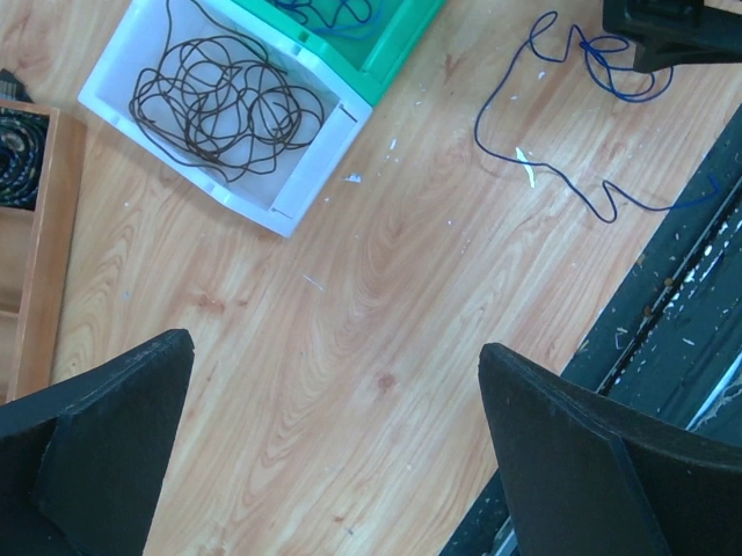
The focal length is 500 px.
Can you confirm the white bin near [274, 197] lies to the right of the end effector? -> No.
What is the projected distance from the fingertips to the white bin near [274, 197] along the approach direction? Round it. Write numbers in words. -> Twenty-four centimetres.
